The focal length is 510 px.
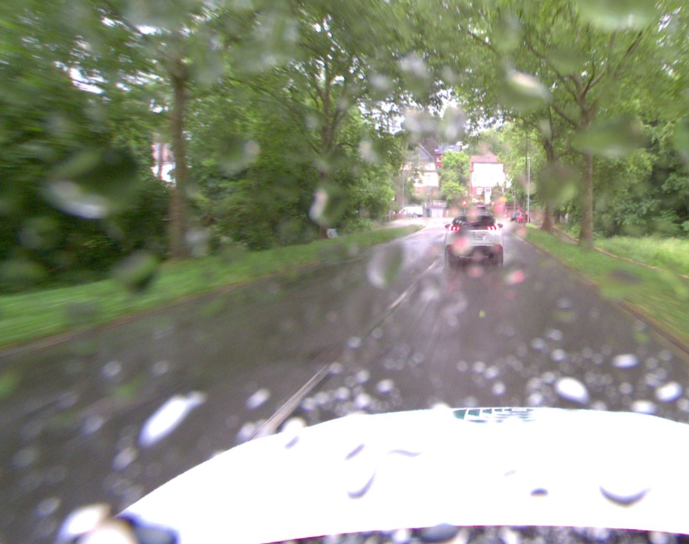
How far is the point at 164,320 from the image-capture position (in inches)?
399

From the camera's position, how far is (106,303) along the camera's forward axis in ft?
29.6

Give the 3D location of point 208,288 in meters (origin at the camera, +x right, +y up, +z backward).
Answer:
(-2.44, -0.27, -11.16)

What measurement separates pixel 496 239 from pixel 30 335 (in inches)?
407

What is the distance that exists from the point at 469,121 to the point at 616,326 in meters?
33.4

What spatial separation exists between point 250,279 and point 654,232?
128ft

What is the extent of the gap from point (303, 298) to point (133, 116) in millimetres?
22065

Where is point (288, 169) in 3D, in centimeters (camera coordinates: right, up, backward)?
(-353, 709, -3769)

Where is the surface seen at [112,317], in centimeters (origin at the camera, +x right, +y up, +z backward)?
(-314, -58, -872)

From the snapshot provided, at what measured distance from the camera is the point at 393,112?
29.5 meters

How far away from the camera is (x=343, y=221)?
151ft

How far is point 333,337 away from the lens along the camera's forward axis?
6.80 meters

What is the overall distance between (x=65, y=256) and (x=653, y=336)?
898 inches

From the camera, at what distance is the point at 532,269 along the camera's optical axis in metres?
13.0

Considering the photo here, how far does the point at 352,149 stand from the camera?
41533 millimetres

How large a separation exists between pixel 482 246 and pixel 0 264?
50.6 feet

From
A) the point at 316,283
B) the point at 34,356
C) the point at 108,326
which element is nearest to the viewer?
the point at 34,356

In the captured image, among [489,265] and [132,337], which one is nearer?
[132,337]

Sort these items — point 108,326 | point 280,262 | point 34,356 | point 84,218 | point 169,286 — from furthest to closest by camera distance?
1. point 84,218
2. point 280,262
3. point 169,286
4. point 108,326
5. point 34,356

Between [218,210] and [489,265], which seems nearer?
[489,265]

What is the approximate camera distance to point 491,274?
40.1 feet

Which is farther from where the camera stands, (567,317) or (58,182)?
(58,182)

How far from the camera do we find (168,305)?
9894 mm
